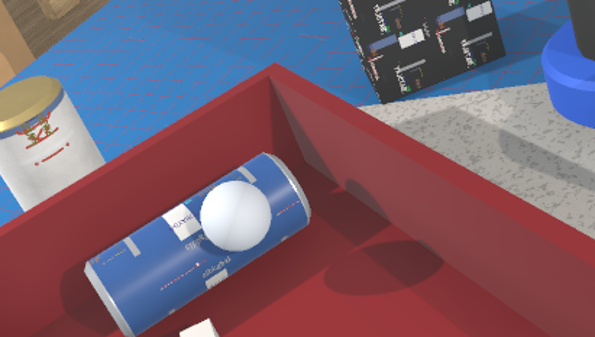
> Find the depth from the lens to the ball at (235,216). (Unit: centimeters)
50.2
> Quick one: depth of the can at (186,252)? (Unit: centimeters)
53.3
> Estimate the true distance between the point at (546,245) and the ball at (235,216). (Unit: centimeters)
17.6
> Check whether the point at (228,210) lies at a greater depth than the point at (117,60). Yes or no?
no
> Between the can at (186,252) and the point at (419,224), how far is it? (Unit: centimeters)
13.4
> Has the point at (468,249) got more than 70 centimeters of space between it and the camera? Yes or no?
no
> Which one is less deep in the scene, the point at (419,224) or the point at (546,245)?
point at (546,245)
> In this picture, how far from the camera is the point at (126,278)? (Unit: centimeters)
52.5
